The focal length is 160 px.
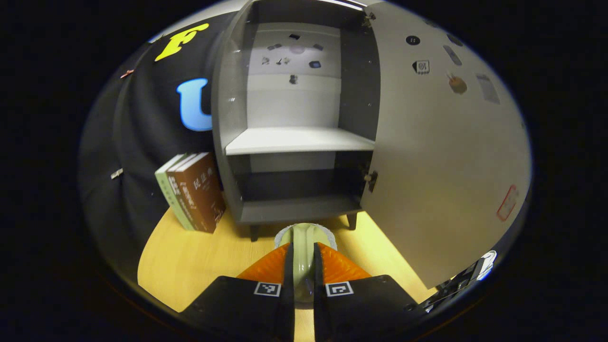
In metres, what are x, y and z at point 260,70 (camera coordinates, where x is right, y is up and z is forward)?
(-0.158, 0.428, 0.423)

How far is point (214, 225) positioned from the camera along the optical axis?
0.45 meters

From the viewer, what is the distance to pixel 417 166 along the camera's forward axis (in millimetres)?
216

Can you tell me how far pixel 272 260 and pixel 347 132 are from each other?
0.47 meters

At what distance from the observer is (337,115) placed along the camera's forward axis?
22.03 inches

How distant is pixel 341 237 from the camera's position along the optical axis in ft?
1.45

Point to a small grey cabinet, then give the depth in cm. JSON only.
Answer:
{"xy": [295, 143], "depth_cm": 31.6}

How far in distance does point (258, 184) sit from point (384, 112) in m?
0.46

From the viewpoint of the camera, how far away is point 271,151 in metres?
0.29

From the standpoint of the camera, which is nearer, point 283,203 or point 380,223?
point 380,223

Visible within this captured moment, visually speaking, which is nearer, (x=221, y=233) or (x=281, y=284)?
(x=281, y=284)

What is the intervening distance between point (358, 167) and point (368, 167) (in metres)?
0.06

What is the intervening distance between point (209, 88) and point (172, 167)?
434mm

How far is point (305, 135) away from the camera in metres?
0.40

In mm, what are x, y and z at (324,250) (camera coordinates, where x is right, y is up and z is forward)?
(18, -74, 111)

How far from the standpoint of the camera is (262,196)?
454mm

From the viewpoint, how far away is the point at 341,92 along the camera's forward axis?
0.50 metres

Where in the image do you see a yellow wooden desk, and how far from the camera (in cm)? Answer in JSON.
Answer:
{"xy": [190, 256], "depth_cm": 30.8}

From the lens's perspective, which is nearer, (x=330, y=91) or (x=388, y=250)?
(x=388, y=250)
